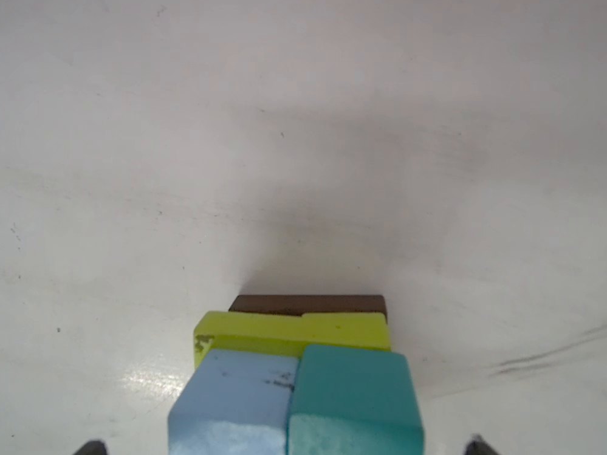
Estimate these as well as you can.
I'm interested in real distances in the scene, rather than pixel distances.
### Distance between the point at (259, 163) and the point at (162, 102) please
A rough figure will do.
Roughly 43 mm.

### Tell me how far into the scene the point at (202, 308) sits, measured from the camera. A rough figure will do.
Roughly 172 mm.

### What distance is the point at (259, 163) from the camera at? A rough figure will do.
Roughly 155 mm.

### Is the point at (529, 213) out past 62 mm from the camera? Write 1 for yes and 0 for no.
1

### Can you tell how far the point at (586, 150) is from the camera? A rough figure will do.
Roughly 143 mm.

### How far is the point at (162, 102) from me, looking through this camera? A rough figure will do.
Roughly 154 mm.

### What's the depth of the point at (259, 119) in this frame? A rough figure will do.
Roughly 152 mm.

### Estimate the distance between the camera and the point at (333, 272). A rough figure will do.
Roughly 162 mm.

